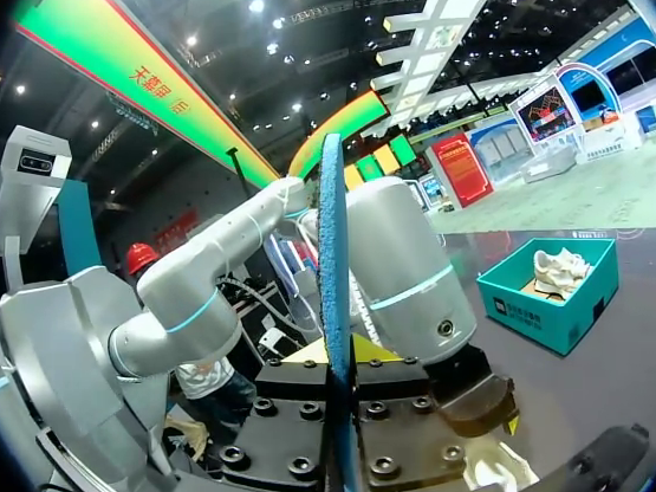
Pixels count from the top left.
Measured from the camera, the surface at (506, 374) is 1.3 feet away.
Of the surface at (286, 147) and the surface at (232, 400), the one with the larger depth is the surface at (286, 147).
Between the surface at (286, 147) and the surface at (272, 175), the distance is 4.0 feet.
